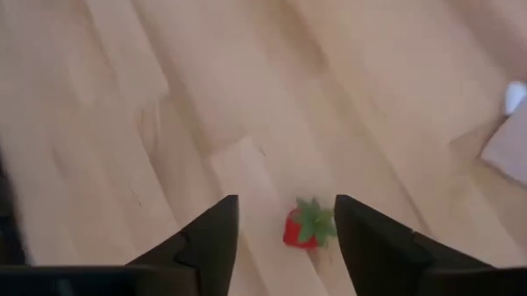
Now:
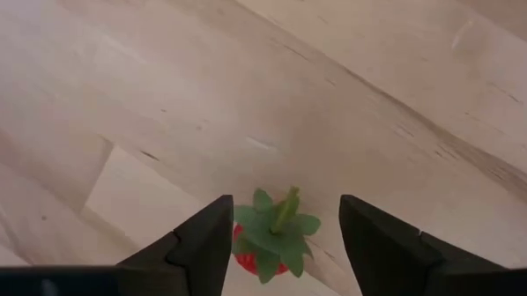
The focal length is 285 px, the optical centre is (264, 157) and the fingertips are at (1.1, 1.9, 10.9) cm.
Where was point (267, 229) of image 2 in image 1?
[311, 220]
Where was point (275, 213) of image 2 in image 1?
[319, 214]
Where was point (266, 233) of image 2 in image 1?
[310, 221]
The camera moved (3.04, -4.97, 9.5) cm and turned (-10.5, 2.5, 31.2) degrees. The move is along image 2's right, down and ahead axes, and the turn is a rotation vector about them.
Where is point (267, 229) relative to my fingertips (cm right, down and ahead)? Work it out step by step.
Match in image 1: (311, 220)
Lens distortion: small
Without the rotation = (311, 220) rotated by (10.5, -2.5, -31.2) degrees = (310, 140)
Shift in y = 140 − 229 = -89 px
Pixels from centre = 140 − 157 = -17 px
Depth = (focal length × move down − pixels from centre × move ahead) ÷ shift = (285 × (-4.97) − (-17) × 9.5) ÷ (-89) = (-1416.45 − (-161.5)) ÷ (-89) = -1254.95 ÷ (-89) = 14.1 cm
Right of the camera = (x − centre x) × depth ÷ focal length = (267 − 264) × 14.1 ÷ 285 = 0.1 cm
Down from the camera = (y − centre y) × depth ÷ focal length = (229 − 157) × 14.1 ÷ 285 = 3.6 cm
From the fingertips = (right, down, depth) − fingertips = (0.1, 3.6, 14.1) − (1.1, 1.9, 10.9) = (-1.0, 1.7, 3.2) cm
Would closing now pinch that exact spot? no
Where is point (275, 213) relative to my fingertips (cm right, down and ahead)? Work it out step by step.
Match in image 1: (319, 214)
Lens distortion: small
Without the rotation = (319, 214) rotated by (10.5, -2.5, -31.2) degrees = (314, 131)
Shift in y = 131 − 213 = -82 px
Pixels from centre = 131 − 157 = -26 px
Depth = (focal length × move down − pixels from centre × move ahead) ÷ shift = (285 × (-4.97) − (-26) × 9.5) ÷ (-82) = (-1416.45 − (-247)) ÷ (-82) = -1169.45 ÷ (-82) = 14.3 cm
Right of the camera = (x − centre x) × depth ÷ focal length = (275 − 264) × 14.3 ÷ 285 = 0.6 cm
Down from the camera = (y − centre y) × depth ÷ focal length = (213 − 157) × 14.3 ÷ 285 = 2.8 cm
From the fingertips = (right, down, depth) − fingertips = (0.6, 2.8, 14.3) − (1.1, 1.9, 10.9) = (-0.5, 0.9, 3.4) cm
Would closing now pinch that exact spot? no
